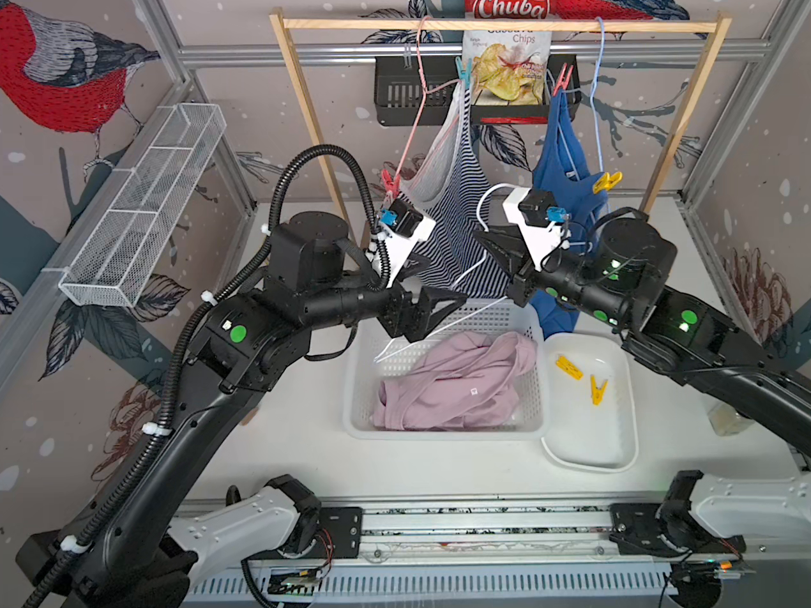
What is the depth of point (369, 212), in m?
0.490
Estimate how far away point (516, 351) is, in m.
0.830
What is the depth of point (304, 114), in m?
0.746
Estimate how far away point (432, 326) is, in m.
0.540
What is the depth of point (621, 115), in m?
1.134
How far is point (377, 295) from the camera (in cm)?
51.4
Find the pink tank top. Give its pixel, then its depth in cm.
(471, 377), 86.1 cm
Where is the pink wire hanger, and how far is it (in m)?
(423, 96), 0.697 m
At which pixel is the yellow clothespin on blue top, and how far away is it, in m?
(606, 184), 0.642 m
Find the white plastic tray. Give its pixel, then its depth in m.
(587, 378), 0.918 m
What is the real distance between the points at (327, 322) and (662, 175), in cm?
63.0
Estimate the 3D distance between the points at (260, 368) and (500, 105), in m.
0.659
